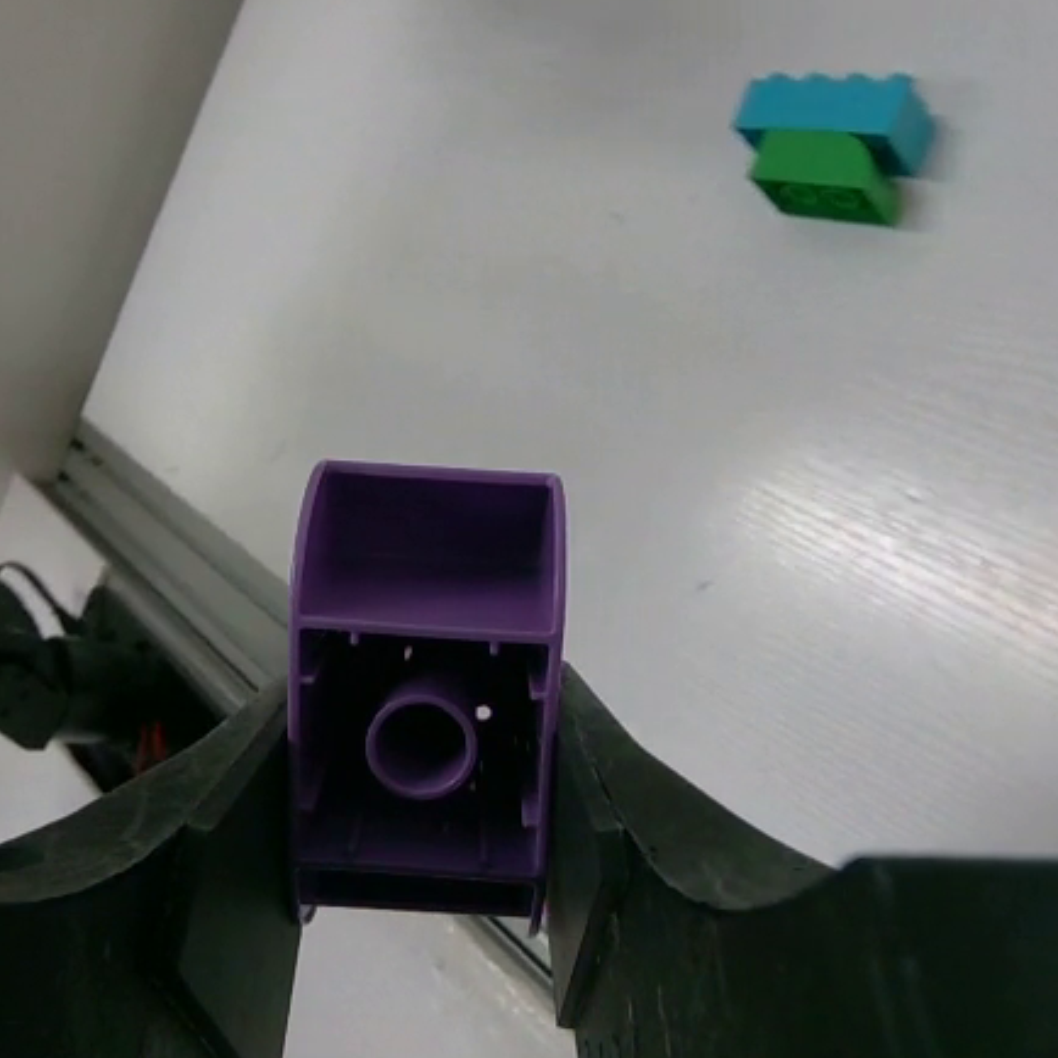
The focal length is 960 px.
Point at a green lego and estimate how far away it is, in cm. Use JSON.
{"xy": [815, 174], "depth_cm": 33.7}
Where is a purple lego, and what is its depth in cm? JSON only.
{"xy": [425, 566], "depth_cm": 13.2}
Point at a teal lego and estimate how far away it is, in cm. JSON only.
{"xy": [886, 113], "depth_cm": 32.3}
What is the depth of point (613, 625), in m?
0.393
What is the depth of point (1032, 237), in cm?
31.3
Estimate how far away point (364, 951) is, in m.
0.443
